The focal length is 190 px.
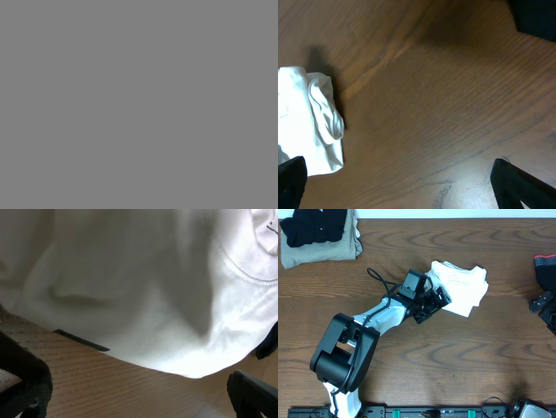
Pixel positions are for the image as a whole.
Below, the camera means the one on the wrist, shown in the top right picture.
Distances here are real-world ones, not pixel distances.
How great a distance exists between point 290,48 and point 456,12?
0.313 m

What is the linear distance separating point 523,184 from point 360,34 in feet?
0.927

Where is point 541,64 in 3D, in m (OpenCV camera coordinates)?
(0.130, -0.042, 0.209)

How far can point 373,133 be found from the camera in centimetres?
28.6

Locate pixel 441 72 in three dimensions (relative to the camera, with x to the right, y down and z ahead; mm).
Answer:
(31, -41, 245)

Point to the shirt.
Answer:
(302, 125)

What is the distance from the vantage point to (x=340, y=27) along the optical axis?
298 millimetres

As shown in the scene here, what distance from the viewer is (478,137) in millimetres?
234

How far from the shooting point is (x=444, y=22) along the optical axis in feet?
0.791

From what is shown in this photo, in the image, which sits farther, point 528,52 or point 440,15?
point 440,15

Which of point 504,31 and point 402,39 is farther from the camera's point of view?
point 402,39

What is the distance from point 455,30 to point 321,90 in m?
0.197

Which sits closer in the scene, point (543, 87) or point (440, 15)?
point (543, 87)

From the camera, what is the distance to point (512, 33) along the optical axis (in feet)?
0.711

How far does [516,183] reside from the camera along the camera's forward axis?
8.0cm

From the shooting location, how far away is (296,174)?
82 mm

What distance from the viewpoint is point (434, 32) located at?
0.246 meters

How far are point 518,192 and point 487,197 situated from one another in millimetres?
177
